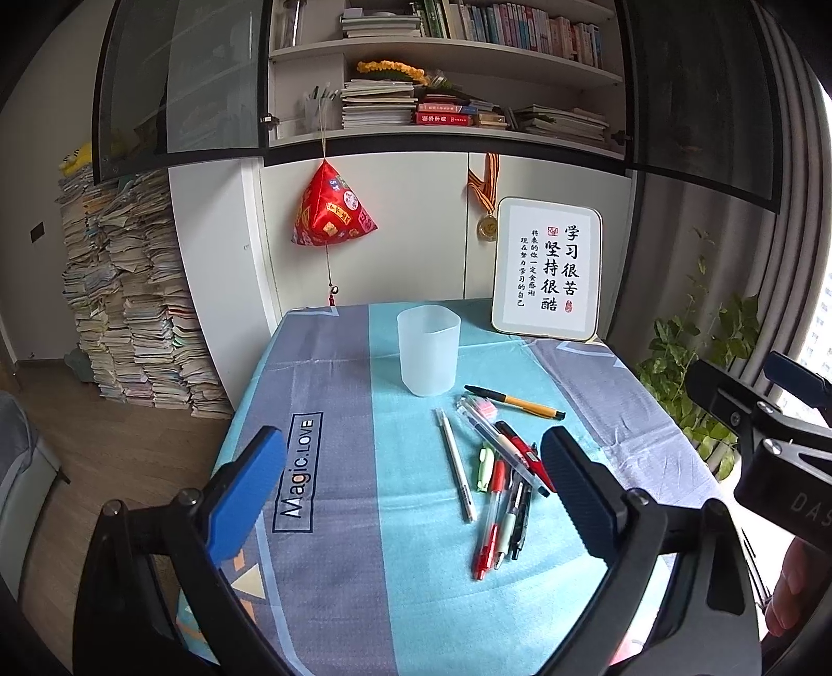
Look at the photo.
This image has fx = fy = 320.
true width of the frosted translucent cup:
7.0 centimeters
the frosted translucent cup actual length:
11.7 centimeters
deeper of the red pen seen at (483, 559) and the white pen seen at (466, 498):
The white pen
the red ornament seen at (330, 215)-the frosted translucent cup closer to camera:
The frosted translucent cup
